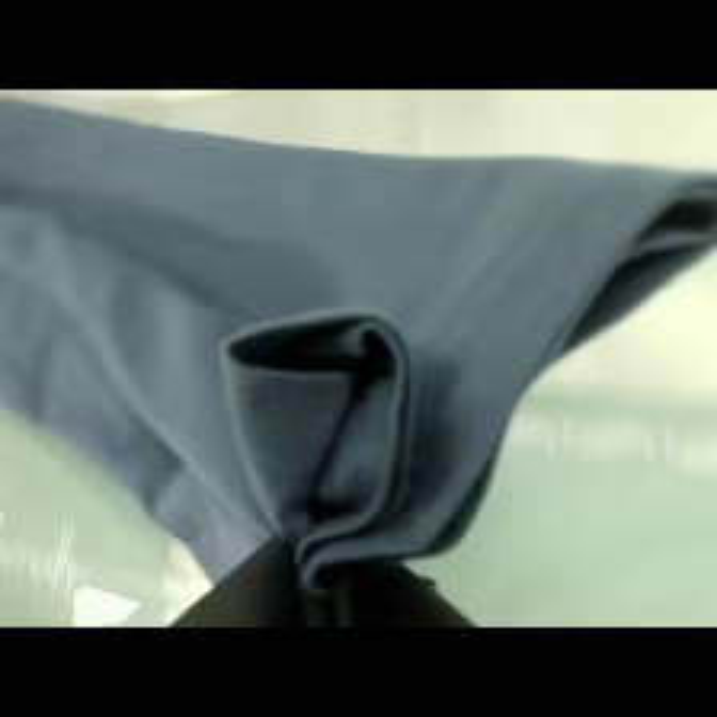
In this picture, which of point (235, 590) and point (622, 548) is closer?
point (235, 590)

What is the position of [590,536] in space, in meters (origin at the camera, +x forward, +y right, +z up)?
(0.290, 0.110, -0.054)

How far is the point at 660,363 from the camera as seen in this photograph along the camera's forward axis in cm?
26.6

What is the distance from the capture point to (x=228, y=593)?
0.144m

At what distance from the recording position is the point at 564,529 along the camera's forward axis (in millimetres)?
295

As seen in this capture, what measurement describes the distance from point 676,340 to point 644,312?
15 mm

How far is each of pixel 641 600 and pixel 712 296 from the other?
0.385 feet

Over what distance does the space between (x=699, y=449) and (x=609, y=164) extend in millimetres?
107

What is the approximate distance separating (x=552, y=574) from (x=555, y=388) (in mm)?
77

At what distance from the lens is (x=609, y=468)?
28.3 cm

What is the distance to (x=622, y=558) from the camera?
0.285m

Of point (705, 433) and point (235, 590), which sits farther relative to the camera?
point (705, 433)

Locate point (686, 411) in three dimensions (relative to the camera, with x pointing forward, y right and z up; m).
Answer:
(0.265, 0.135, -0.005)

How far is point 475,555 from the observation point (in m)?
0.316

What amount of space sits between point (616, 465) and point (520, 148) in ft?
0.413

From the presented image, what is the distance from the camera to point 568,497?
0.292 m

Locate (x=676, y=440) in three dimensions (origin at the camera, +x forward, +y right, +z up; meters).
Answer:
(0.269, 0.134, -0.015)

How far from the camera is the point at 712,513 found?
0.876 feet

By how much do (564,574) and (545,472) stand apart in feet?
0.139

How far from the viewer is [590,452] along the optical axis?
28.5cm

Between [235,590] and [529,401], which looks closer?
[235,590]
